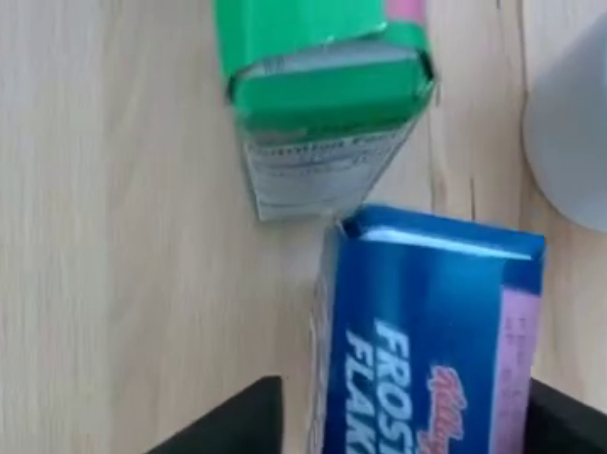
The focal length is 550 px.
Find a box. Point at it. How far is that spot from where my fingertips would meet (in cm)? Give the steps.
Where the fingertips would meet: pixel (397, 401), depth ≈ 10.9 cm
Box: pixel (328, 70), depth ≈ 9.0 cm
Ahead = object depth − fingertip depth = 9.0 − 10.9 = -1.9 cm
Right of the fingertips ≈ -1.3 cm
Down from the fingertips ≈ -5.8 cm
Total distance = √(ahead² + right² + down²) = √((-1.9)² + (-1.3)² + (-5.8)²) = 6.2 cm
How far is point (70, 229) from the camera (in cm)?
20.5
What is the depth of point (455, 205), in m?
0.267
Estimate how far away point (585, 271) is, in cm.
27.6
